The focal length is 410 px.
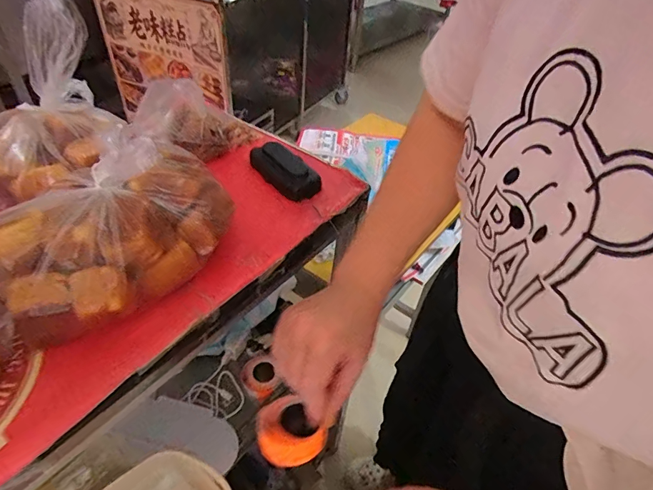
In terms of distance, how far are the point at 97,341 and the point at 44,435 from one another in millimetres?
74

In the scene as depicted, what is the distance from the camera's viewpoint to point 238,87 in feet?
8.210

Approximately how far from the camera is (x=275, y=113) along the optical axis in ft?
7.658

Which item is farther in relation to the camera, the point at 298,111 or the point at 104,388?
the point at 298,111

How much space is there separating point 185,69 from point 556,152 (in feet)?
6.166

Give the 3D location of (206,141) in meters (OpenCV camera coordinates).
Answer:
(-0.151, -0.130, 0.517)

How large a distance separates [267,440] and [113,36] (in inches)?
84.28

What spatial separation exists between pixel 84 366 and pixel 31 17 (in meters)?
0.293

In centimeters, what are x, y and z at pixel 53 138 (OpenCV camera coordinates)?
(-28.4, -11.0, 43.0)

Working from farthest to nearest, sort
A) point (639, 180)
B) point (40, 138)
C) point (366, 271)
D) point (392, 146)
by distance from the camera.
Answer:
point (392, 146) > point (40, 138) > point (366, 271) > point (639, 180)

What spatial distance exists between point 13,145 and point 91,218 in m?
0.162

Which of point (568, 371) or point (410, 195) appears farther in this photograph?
point (410, 195)

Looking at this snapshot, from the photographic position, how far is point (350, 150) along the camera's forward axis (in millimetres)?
1029

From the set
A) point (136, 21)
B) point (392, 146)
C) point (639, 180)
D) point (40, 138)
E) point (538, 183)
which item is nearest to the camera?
point (639, 180)

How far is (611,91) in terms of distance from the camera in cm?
19.8

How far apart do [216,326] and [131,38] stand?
1.929 metres

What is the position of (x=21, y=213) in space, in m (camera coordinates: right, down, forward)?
(-0.245, -0.026, 0.332)

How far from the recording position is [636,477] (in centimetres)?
32.0

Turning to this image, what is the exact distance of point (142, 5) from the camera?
1746 millimetres

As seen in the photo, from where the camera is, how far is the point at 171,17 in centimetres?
170.4

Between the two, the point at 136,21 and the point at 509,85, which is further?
the point at 136,21

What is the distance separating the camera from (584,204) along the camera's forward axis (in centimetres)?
20.7

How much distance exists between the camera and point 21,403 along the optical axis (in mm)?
299
